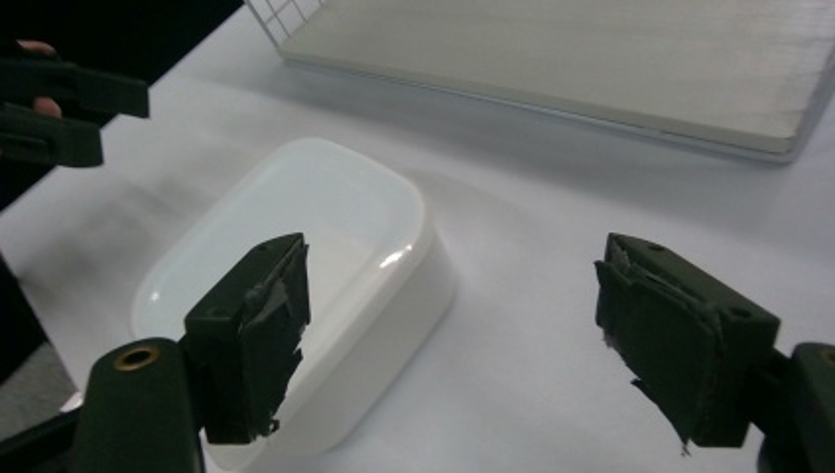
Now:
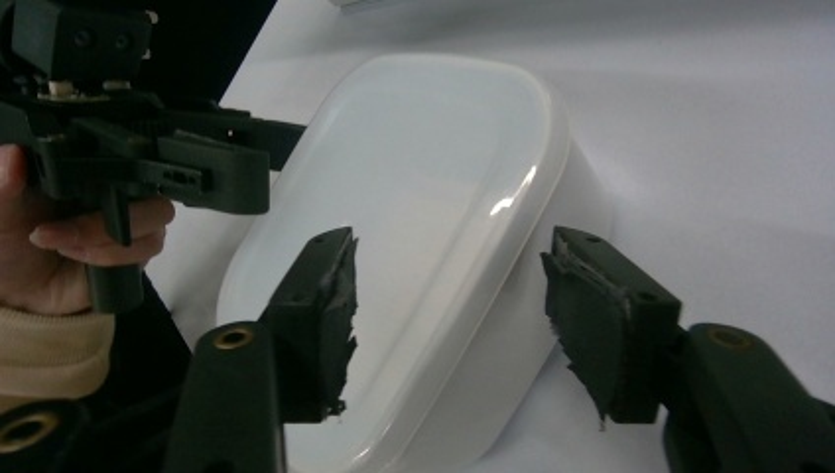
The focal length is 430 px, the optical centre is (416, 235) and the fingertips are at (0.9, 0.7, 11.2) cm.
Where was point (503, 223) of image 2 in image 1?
[387, 273]
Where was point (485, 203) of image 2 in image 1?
[378, 258]
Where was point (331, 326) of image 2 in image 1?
[263, 340]
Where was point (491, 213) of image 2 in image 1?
[381, 265]
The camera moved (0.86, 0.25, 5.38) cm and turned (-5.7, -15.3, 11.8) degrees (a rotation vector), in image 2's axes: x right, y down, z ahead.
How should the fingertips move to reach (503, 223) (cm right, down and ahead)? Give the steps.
Match in image 1: (387, 273)
Lens distortion: small
Without the rotation = (387, 273) rotated by (5.7, 15.3, -11.8) degrees = (506, 224)
Shift in x = 506 - 503 = 3 px, too small to triangulate
Estimated depth ~ 10.2 cm
Right of the camera = (x - centre x) * depth / focal length = (503 - 416) * 10.2 / 430 = 2.1 cm
Down from the camera = (y - centre y) * depth / focal length = (223 - 235) * 10.2 / 430 = -0.3 cm
From the fingertips = (right, down, depth) - fingertips = (2.1, -0.3, 10.2) - (0.9, 0.7, 11.2) = (1.2, -1.0, -1.0) cm
Between the fingers? maybe
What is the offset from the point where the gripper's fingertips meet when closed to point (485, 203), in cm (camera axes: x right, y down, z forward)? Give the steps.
Match in image 1: (378, 258)
Lens distortion: small
Without the rotation = (378, 258) rotated by (5.7, 15.3, -11.8) degrees = (494, 211)
Shift in x = 494 - 485 = 9 px, too small to triangulate
Estimated depth ~ 10.6 cm
Right of the camera = (x - centre x) * depth / focal length = (485 - 416) * 10.6 / 430 = 1.7 cm
Down from the camera = (y - centre y) * depth / focal length = (203 - 235) * 10.6 / 430 = -0.8 cm
From the fingertips = (right, down, depth) - fingertips = (1.7, -0.8, 10.6) - (0.9, 0.7, 11.2) = (0.8, -1.5, -0.6) cm
Between the fingers? maybe
